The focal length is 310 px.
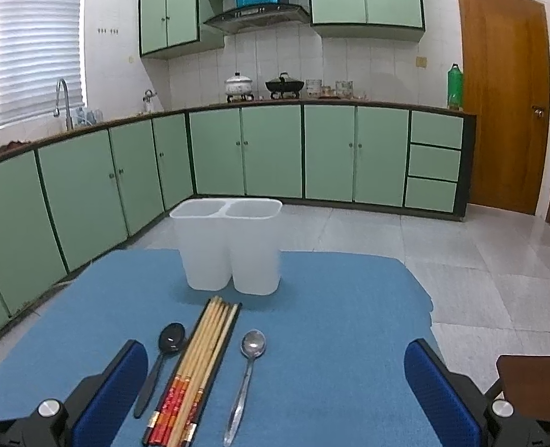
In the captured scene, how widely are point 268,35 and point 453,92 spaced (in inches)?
61.42

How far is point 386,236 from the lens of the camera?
1.765m

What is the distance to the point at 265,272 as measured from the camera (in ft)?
1.388

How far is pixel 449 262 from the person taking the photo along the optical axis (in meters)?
1.450

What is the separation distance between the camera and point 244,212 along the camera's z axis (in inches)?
17.35

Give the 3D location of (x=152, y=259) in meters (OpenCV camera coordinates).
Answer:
(-0.229, 0.064, 0.551)

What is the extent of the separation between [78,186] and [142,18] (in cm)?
180.7

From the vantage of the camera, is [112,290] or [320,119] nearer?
[112,290]

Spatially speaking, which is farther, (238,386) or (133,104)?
(133,104)

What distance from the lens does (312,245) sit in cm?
168.4

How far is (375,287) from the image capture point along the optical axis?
1.457ft

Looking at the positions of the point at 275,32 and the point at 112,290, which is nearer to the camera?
the point at 112,290

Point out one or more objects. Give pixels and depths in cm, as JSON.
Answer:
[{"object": "white two-compartment plastic holder", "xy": [230, 250], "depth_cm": 42.0}, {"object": "silver metal spoon", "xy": [245, 385], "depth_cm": 28.7}, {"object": "black plastic spoon", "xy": [171, 338], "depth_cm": 33.4}]

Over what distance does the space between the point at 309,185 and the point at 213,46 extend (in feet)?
5.037

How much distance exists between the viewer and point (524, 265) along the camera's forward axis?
1.370 m

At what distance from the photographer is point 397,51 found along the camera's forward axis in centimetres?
207.9

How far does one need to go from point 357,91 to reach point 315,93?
479 millimetres

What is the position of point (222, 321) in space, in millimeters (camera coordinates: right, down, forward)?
(-67, 123, 379)
